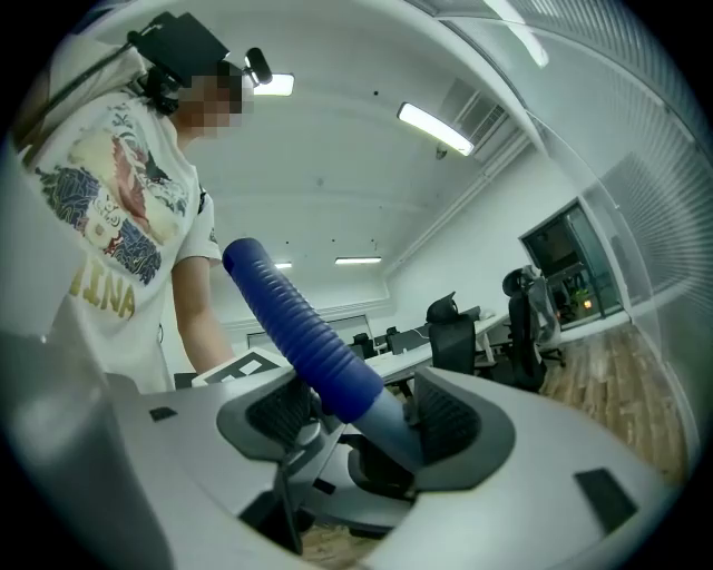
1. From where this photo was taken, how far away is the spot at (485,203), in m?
The depth is 2.532 meters.
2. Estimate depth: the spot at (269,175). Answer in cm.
About 212.7 centimeters.
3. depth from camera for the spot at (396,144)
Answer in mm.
Looks like 2157 millimeters.
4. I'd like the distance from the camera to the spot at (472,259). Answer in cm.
Somewhere near 298.1 centimeters.
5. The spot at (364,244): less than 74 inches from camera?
no
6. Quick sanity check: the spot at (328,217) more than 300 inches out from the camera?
no
